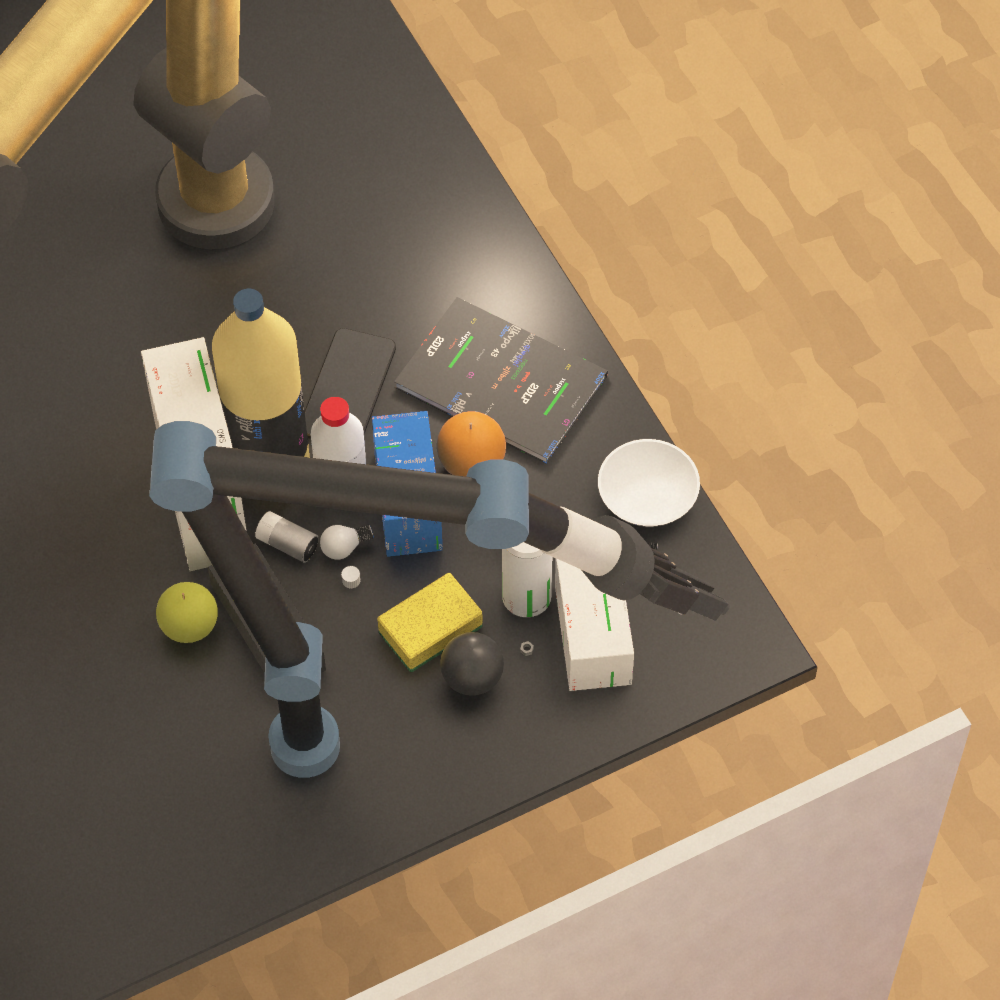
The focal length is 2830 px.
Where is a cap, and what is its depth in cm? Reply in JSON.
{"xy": [350, 577], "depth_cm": 305.4}
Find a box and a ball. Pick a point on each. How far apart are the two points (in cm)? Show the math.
Box: pixel (592, 632), depth ~ 295.4 cm
Ball: pixel (472, 663), depth ~ 294.3 cm
Offset across the image ~ 12.9 cm
Depth offset = 295.4 - 294.3 = 1.1 cm
Distance = sqrt(offset across the image**2 + depth offset**2) = sqrt(12.9**2 + 1.1**2) = 12.9 cm
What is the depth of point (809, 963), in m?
3.047
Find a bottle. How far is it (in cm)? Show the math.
Location: (260, 379)
Edge pixels: (217, 379), (299, 370)
Size in the image = sqrt((299 - 217)**2 + (379 - 370)**2) = 82 px
Physical size ~ 8.5 cm
Depth = focal length * physical size / size in the image = 2830 * 8.5 / 82 = 293.4 cm
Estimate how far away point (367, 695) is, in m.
2.995
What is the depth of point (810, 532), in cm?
402.5
